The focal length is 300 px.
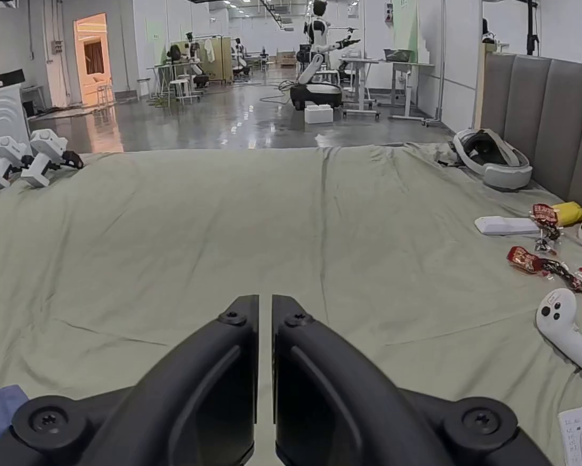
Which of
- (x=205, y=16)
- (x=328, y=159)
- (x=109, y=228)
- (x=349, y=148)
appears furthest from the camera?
(x=205, y=16)

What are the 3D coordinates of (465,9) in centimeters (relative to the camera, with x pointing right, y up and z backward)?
(166.9, 190.5, -193.0)

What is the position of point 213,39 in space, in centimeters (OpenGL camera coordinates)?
(-173.8, 433.2, -569.6)

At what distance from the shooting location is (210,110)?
4.37m

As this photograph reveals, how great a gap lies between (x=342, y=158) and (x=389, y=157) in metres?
0.15

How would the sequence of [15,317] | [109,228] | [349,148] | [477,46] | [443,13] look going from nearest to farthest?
[15,317] < [109,228] < [349,148] < [477,46] < [443,13]

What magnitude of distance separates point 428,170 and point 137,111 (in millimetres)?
5375

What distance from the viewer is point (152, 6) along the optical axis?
5.28m

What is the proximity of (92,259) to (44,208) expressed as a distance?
0.34m

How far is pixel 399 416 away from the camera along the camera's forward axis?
5.6 centimetres

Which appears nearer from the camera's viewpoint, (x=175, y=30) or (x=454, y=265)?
(x=454, y=265)

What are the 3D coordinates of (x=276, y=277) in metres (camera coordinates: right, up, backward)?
(-0.021, -0.067, -0.456)

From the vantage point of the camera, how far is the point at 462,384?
288 mm

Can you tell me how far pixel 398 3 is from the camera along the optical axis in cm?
319.3

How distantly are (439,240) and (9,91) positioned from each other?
121.79 inches

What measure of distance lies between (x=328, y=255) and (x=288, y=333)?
41.8 centimetres

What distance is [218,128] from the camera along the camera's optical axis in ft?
11.33

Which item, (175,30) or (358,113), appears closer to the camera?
(358,113)

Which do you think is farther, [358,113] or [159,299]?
[358,113]

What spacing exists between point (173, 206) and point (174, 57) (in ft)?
20.27

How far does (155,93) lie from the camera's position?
5.87 m

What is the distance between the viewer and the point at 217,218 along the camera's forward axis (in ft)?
1.98

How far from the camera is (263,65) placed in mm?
6006
